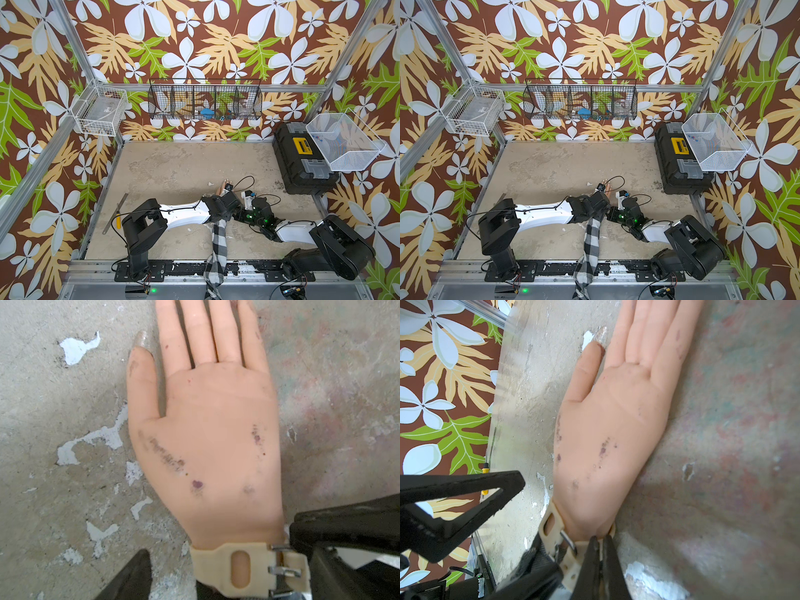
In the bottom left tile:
The forward distance from the fingertips along the approach axis to the watch at x=213, y=569 is 0.6 cm.
The horizontal offset in the image from the tool tip to the watch at x=213, y=569 is 0.9 cm to the left.
